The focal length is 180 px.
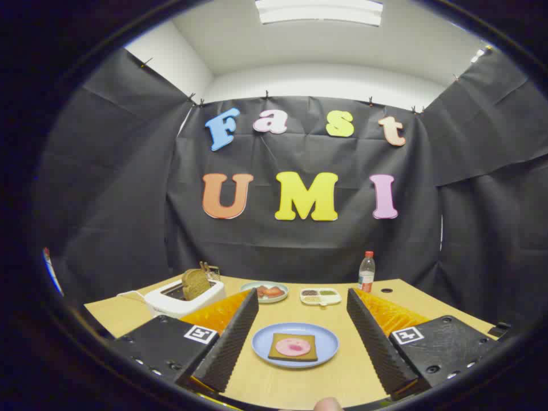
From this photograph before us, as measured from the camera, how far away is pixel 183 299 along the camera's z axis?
1.021ft

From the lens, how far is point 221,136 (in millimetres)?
1154

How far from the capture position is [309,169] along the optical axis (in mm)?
1060

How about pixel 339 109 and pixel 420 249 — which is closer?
pixel 420 249

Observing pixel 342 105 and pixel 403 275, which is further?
pixel 342 105

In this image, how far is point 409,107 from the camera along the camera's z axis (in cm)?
97.9

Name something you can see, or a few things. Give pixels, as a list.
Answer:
- wooden table (294, 377)
- blue plate (260, 345)
- long ceiling light panel (319, 11)

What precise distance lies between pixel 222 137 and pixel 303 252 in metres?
0.989

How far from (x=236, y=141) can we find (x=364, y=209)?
0.948 meters

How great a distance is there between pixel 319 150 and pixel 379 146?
1.329 ft

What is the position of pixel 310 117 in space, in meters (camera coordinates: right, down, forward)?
(0.216, -0.689, 1.097)

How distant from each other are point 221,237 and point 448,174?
1.478 metres

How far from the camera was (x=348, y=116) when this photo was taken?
3.472 ft

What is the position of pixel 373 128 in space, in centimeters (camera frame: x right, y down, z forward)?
(64.4, -62.1, 101.6)

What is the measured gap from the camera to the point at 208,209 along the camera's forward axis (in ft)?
3.543

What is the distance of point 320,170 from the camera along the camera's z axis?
3.445 feet

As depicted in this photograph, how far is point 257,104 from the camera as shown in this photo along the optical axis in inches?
46.15
